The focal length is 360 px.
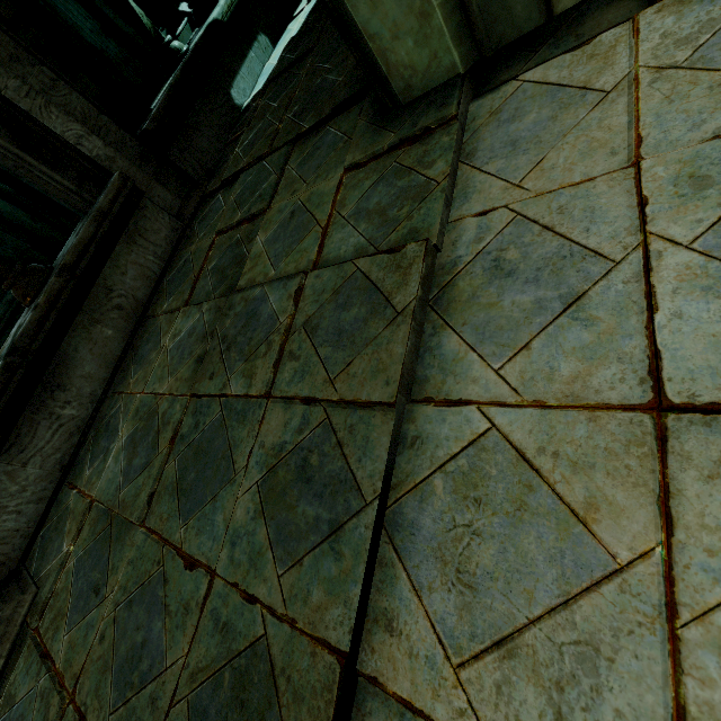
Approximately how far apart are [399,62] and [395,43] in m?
0.09

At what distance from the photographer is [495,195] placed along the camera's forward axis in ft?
5.34

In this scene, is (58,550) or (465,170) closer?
(465,170)

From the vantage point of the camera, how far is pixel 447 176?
176cm

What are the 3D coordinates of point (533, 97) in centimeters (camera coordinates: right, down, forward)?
(83, -127, 174)

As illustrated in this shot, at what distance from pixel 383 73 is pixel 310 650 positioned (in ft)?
9.13

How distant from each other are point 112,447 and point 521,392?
9.75ft

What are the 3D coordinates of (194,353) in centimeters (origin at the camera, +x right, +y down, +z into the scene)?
(-119, -5, 259)

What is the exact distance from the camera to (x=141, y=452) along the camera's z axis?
7.94 ft

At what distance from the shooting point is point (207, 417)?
2.13 m

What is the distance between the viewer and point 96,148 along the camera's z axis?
134 inches

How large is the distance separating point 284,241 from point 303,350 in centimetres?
100

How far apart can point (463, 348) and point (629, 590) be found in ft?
2.73

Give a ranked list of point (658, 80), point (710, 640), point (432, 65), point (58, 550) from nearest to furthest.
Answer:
point (710, 640)
point (658, 80)
point (432, 65)
point (58, 550)

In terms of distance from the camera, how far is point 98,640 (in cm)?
189

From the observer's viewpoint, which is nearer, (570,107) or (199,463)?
(570,107)

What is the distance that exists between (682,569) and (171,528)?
6.91 feet

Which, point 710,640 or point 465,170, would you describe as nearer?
point 710,640

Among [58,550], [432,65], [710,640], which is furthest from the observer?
[58,550]

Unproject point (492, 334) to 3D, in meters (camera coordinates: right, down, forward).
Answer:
(0.49, -0.10, 1.34)

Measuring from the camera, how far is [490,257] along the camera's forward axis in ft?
4.88

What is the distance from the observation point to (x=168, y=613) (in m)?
1.65

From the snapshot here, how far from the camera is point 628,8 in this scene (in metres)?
1.63
